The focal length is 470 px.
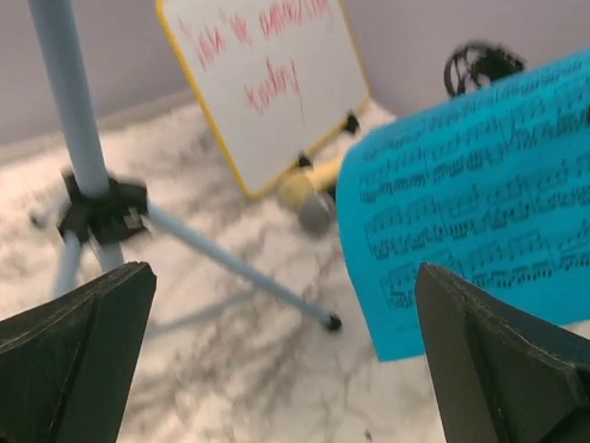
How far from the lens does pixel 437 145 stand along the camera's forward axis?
0.304m

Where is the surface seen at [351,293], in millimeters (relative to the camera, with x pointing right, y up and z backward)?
(72, -91, -596)

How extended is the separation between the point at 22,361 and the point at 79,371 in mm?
22

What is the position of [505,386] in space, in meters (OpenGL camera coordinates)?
(0.039, -0.031, -0.086)

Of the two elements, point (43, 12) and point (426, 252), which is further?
point (426, 252)

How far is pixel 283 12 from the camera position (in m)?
0.674

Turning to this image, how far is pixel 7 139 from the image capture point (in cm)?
66.3

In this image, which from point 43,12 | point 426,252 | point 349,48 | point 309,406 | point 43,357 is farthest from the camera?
point 349,48

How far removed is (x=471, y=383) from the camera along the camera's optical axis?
4.07 inches

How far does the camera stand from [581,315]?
27.9 cm

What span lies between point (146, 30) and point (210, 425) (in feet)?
1.816

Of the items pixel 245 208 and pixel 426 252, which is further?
pixel 245 208

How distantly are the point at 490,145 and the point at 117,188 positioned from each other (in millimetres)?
243

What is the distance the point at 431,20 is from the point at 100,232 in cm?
66.5

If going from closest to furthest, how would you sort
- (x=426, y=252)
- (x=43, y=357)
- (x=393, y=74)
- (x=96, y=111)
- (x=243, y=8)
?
(x=43, y=357)
(x=426, y=252)
(x=243, y=8)
(x=96, y=111)
(x=393, y=74)

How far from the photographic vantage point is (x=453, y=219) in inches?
11.80

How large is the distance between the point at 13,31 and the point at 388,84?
0.611 metres

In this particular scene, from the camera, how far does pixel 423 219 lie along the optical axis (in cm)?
30.9

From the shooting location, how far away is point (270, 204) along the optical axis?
67.5cm

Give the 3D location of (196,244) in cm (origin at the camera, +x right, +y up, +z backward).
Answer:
(-7.9, -1.8, -37.7)

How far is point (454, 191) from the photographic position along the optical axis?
297 mm

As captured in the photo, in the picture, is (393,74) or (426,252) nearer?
(426,252)

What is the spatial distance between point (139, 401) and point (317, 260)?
271mm
